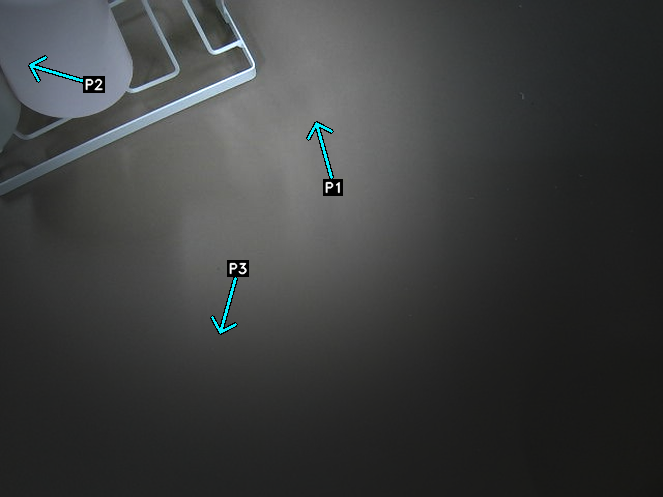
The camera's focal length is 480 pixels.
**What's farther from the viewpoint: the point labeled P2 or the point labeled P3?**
point labeled P3

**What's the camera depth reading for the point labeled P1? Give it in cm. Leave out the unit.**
39.8

